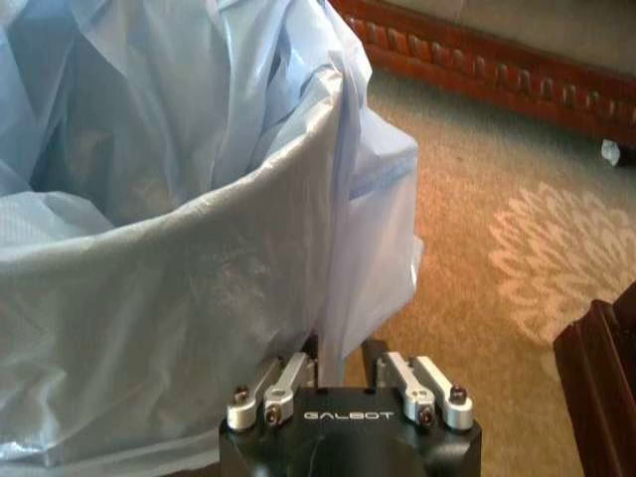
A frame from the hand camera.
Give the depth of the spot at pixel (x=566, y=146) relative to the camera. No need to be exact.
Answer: ~0.72 meters
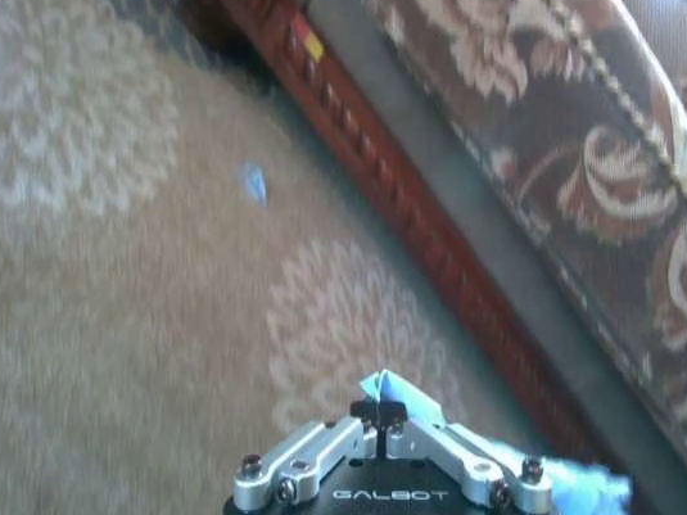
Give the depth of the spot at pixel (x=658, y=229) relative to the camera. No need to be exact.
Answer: ~0.53 meters
